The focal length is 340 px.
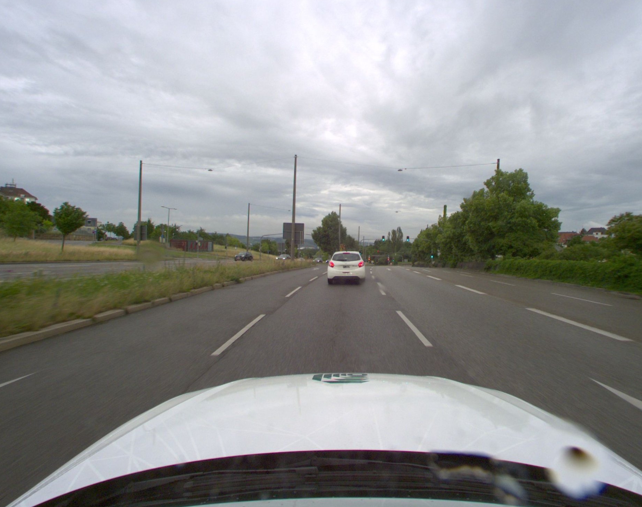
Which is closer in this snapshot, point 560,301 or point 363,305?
point 363,305

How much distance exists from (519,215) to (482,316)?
2417cm

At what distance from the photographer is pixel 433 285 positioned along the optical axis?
46.3 ft

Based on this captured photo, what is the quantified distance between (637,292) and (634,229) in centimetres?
318

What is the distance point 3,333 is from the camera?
225 inches

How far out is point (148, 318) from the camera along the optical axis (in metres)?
7.53

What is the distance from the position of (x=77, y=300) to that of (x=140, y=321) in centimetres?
178

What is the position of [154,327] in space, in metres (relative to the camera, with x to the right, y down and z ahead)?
(-3.20, 1.40, 6.70)

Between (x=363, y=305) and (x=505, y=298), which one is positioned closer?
(x=363, y=305)

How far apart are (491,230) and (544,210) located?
474 centimetres

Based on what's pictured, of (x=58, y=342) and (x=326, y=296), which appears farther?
(x=326, y=296)

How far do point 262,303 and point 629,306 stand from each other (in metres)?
10.3

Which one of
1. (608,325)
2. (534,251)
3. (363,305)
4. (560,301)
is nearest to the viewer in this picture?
(608,325)

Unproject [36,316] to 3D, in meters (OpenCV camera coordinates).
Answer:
(-5.13, 1.13, 6.37)

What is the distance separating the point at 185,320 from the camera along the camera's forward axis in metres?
7.29

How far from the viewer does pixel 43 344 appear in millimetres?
5710

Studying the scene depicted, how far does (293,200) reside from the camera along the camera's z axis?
36827 millimetres

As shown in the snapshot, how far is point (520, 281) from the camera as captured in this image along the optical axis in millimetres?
17597

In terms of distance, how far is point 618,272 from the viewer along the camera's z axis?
1370 cm

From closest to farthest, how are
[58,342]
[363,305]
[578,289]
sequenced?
1. [58,342]
2. [363,305]
3. [578,289]

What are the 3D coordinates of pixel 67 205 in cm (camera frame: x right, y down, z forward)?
(-2958, -558, 4068)

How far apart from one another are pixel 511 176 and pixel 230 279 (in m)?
27.7

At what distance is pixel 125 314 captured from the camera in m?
8.15
